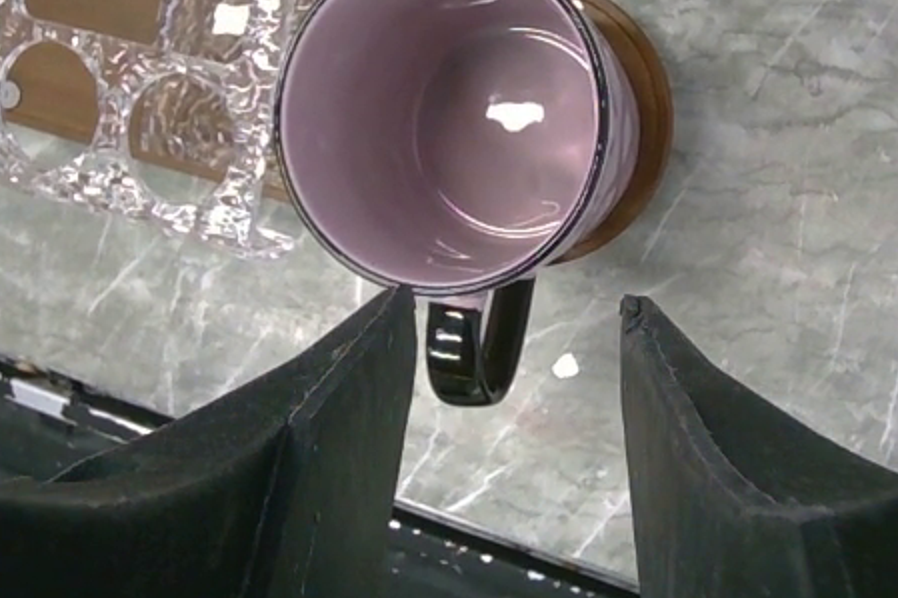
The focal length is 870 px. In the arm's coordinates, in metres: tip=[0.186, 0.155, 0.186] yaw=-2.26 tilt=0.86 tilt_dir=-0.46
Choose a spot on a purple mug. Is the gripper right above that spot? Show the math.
Purple mug: pixel (457, 103)
Going straight down, the gripper lands at: (656, 234)
Offset right in the picture ≈ -0.063 m
Offset up in the picture ≈ 0.047 m
Picture right, in the arm's axes = (cos(yaw), sin(yaw)) = (cos(-2.26), sin(-2.26)) = (-0.636, -0.772)
Picture up, in the arm's axes = (-sin(yaw), cos(yaw)) = (0.772, -0.636)
Move = offset right × picture right + offset up × picture up = -0.063 × (-0.636, -0.772) + 0.047 × (0.772, -0.636) = (0.076, 0.019) m
New position = tip + move = (0.186, 0.155) + (0.076, 0.019) = (0.262, 0.174) m
Length of the move = √(0.076² + 0.019²) = 0.078 m
Lined up (within 0.02 m)? 0.078 ≥ 0.02, so no
